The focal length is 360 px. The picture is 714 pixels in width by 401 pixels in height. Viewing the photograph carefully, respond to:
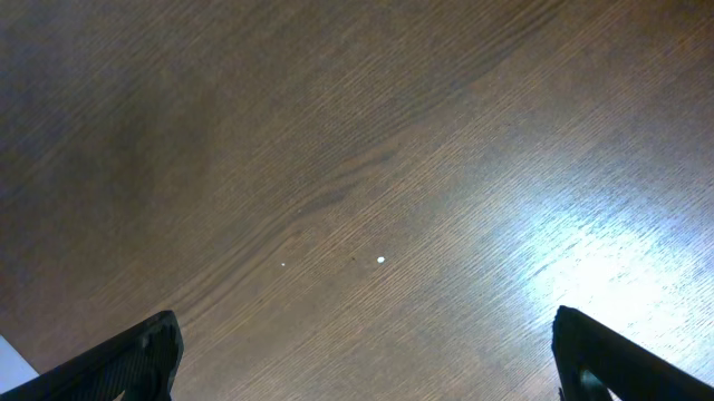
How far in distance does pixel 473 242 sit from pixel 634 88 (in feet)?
0.59

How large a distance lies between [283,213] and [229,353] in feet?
0.42

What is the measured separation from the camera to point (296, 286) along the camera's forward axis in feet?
0.98

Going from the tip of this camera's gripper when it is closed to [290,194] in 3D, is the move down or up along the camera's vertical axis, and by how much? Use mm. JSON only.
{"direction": "up", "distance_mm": 39}

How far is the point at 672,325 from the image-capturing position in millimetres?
303

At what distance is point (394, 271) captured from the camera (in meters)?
0.30

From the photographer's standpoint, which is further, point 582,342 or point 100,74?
point 100,74

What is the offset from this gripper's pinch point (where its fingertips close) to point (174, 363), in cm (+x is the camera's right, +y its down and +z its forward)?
(-4.2, 0.4, -1.0)

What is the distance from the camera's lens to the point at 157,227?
0.969 ft

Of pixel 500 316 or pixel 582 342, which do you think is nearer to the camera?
pixel 582 342

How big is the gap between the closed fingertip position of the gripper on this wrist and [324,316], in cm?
21.7

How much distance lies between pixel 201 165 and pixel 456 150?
20.7 centimetres

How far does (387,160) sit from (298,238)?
0.316 ft

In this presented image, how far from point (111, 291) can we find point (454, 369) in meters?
0.29

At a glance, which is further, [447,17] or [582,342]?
[447,17]

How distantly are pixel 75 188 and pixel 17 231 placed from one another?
0.06 meters

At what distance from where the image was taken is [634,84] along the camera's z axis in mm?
291

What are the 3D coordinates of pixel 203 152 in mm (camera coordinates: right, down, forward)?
(-121, -38, 292)

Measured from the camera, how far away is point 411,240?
297mm

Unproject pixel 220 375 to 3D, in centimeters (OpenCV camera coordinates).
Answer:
(-11.3, 14.9, 30.4)

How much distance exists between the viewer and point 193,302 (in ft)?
0.98

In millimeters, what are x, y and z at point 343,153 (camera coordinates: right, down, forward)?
(-9, -37, 292)

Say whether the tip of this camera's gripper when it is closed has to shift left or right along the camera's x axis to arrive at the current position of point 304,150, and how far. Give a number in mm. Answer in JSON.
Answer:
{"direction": "left", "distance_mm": 40}

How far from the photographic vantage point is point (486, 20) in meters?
0.29

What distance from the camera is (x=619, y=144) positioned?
0.29 m
